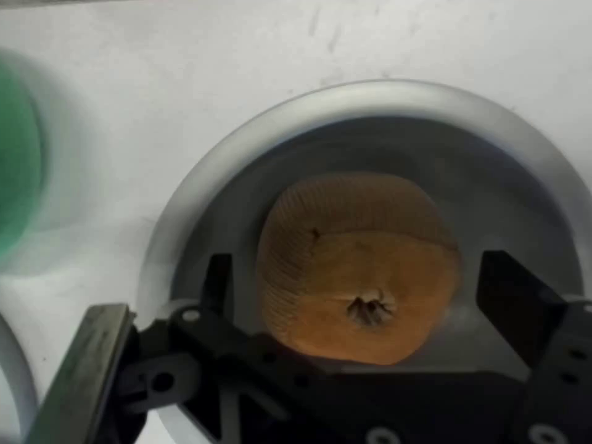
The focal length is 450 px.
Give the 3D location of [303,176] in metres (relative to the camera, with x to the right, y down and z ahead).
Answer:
(0.002, -0.015, 0.149)

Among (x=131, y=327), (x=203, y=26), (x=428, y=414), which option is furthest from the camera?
(x=203, y=26)

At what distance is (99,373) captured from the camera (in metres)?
0.094

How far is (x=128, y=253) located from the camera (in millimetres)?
148

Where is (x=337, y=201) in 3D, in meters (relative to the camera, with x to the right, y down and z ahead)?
(0.012, -0.006, 0.139)

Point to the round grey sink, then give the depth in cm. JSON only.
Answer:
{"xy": [394, 98], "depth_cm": 13.9}

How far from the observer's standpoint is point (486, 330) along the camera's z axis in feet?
0.542

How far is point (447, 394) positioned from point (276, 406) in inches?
1.39

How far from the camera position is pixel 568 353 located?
9.7 centimetres

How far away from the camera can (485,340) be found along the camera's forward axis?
165mm

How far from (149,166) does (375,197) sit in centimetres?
7.2

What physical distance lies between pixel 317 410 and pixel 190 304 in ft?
0.182

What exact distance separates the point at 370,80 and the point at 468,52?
0.032m

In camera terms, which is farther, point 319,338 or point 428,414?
point 319,338

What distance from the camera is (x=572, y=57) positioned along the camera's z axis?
14.6 centimetres

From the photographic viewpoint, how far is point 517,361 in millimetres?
166

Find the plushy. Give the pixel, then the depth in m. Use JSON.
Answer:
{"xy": [356, 278], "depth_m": 0.139}

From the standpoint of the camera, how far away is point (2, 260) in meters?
0.145

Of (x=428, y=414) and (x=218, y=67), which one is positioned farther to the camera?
(x=218, y=67)
